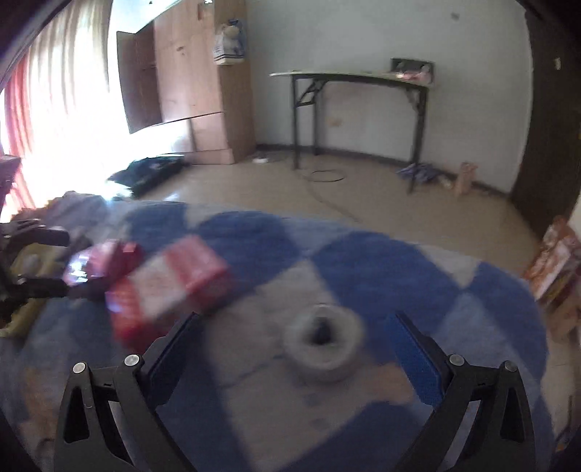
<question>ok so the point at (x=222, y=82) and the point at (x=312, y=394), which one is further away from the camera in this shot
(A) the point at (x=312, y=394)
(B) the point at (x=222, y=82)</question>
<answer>B</answer>
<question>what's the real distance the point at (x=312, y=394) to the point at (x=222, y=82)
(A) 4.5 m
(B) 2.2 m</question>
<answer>B</answer>
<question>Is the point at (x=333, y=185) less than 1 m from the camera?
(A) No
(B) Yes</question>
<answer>A</answer>
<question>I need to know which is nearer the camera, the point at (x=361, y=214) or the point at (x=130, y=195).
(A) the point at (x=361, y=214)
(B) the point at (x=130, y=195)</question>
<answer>A</answer>
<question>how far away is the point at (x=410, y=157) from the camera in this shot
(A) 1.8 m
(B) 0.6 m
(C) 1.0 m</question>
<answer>A</answer>
